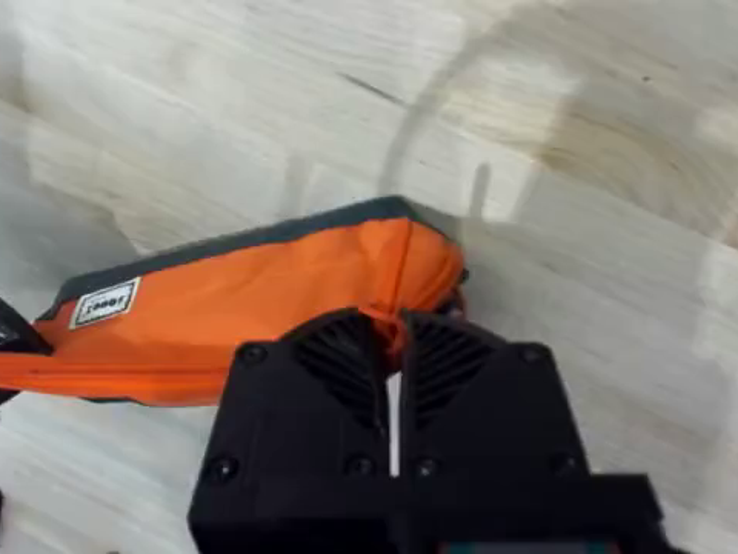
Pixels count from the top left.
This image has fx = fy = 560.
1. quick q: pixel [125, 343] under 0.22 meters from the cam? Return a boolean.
False
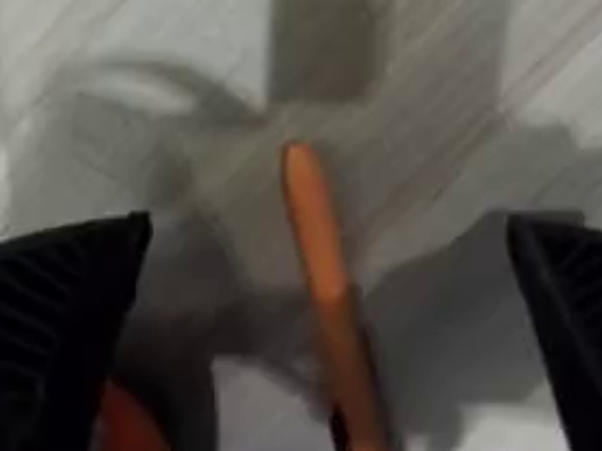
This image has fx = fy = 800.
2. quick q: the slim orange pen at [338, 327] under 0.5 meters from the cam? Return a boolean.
True
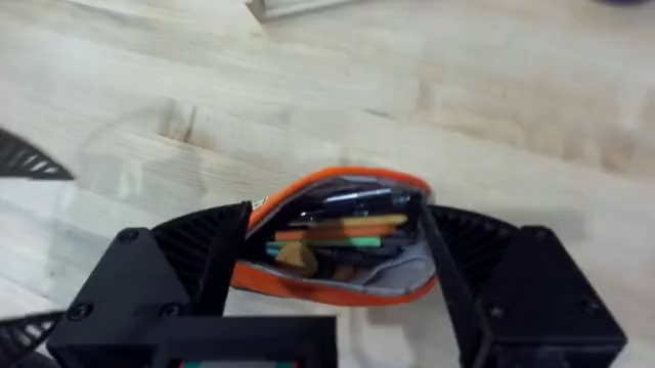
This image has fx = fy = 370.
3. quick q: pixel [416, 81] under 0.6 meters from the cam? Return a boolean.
True
